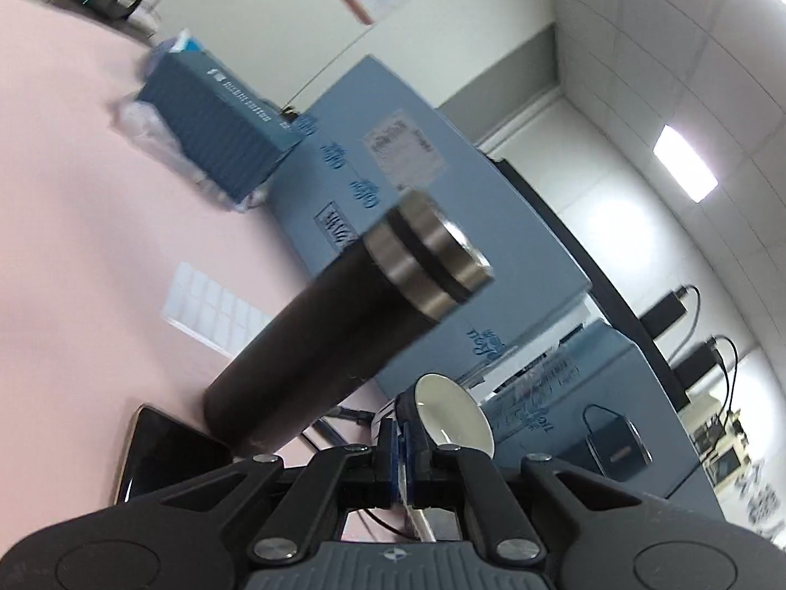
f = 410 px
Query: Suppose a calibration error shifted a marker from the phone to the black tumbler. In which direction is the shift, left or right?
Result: right
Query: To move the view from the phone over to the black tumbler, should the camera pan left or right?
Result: right
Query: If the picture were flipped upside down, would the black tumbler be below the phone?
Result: yes
